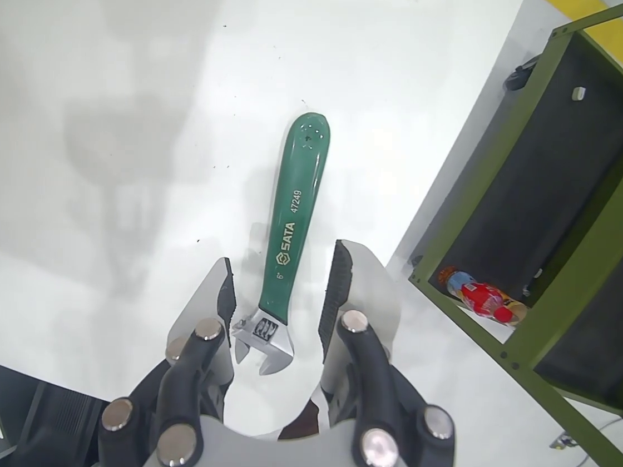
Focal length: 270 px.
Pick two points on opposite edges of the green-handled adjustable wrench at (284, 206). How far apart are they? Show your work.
Actual size ~ 13.3 cm
Opposite edges: (261, 351), (300, 116)
Size in pixels = sqrt((300 - 261)**2 + (351 - 116)**2) = 238 px
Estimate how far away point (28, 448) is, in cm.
57.3
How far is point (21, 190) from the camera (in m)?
0.14
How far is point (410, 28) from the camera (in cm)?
11.5
